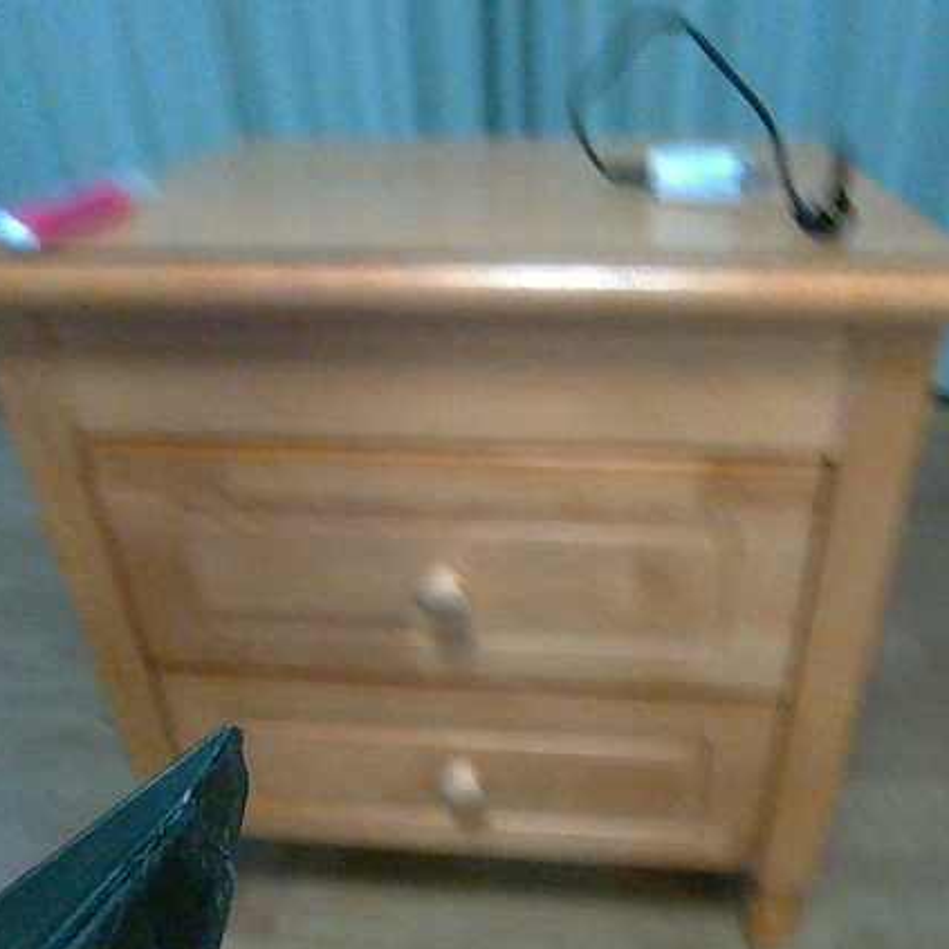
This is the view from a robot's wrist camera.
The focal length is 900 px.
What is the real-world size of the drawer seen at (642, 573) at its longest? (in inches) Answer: About 15 inches.
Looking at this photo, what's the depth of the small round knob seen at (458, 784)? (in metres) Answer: Roughly 0.55 metres.
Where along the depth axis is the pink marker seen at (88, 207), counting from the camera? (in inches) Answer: About 18 inches from the camera.
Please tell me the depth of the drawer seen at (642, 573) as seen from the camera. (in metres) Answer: Approximately 0.47 metres.
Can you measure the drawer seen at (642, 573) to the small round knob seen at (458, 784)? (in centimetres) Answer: Estimated: 19 centimetres.
